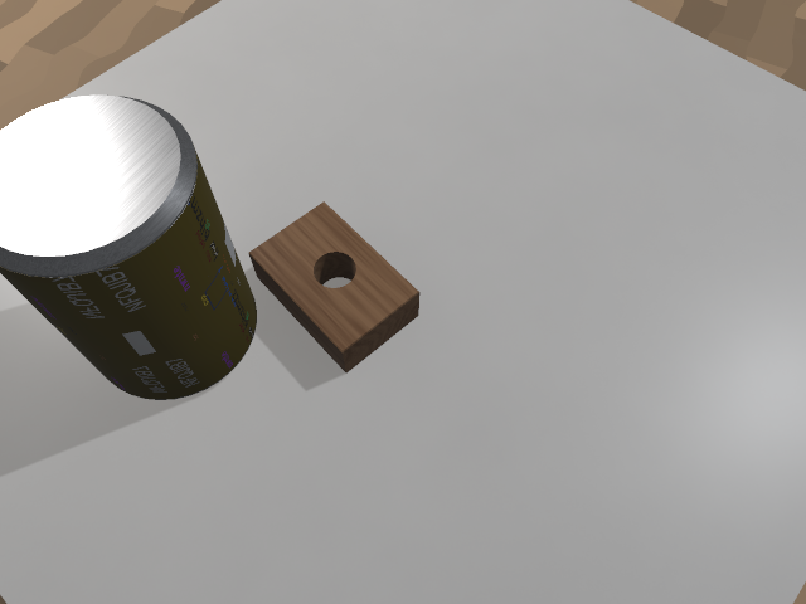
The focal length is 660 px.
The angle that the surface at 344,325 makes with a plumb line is 90 deg.
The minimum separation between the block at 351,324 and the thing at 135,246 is 0.6 cm.
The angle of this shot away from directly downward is 29 deg.
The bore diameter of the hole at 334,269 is 1.9 cm.
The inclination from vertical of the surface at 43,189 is 90 deg.
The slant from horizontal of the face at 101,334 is 90 deg.
